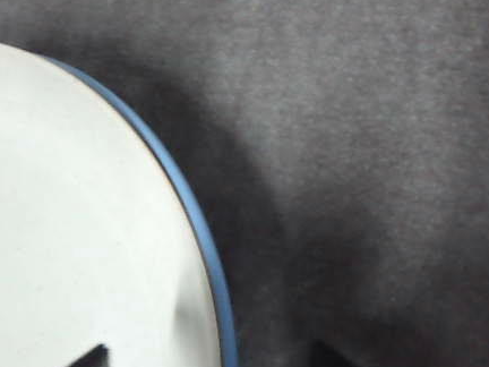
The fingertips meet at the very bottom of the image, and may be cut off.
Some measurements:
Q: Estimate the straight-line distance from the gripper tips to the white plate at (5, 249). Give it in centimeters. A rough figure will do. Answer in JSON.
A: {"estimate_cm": 9}
